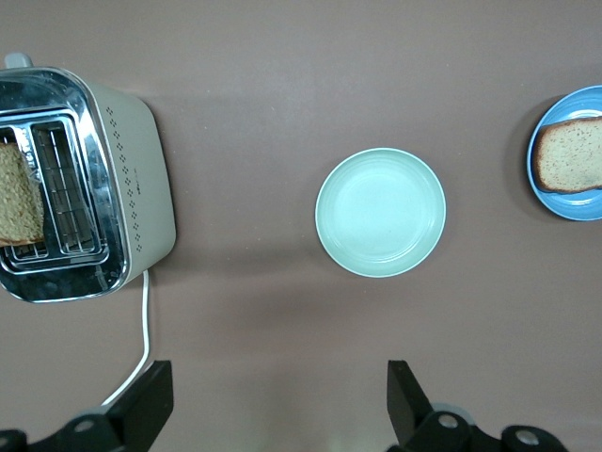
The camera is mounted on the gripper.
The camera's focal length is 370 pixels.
How much further away from here is the point at (x=544, y=201) than the point at (x=54, y=185), in centimetres?
15.1

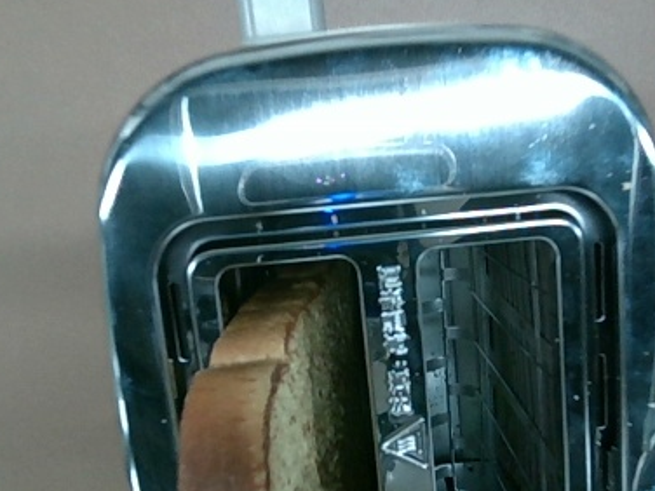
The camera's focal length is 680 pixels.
How much further away from here is the point at (x=326, y=350) than the point at (x=246, y=441), in centimetres?
5.5

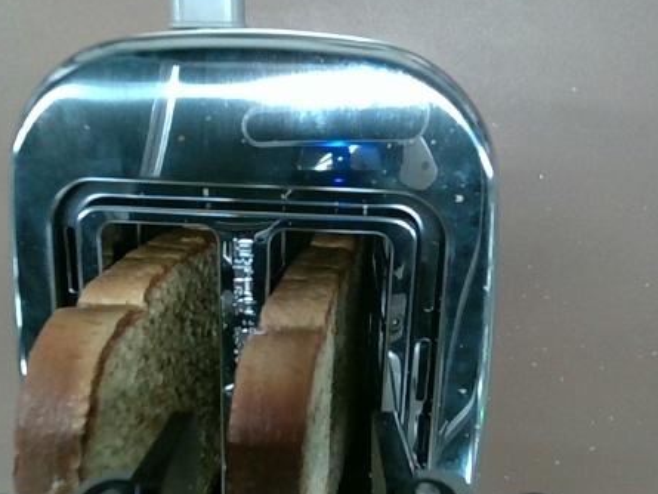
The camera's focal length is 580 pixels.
How much further away from here is the point at (x=472, y=65) than the point at (x=331, y=184), in centimetres?
16.6

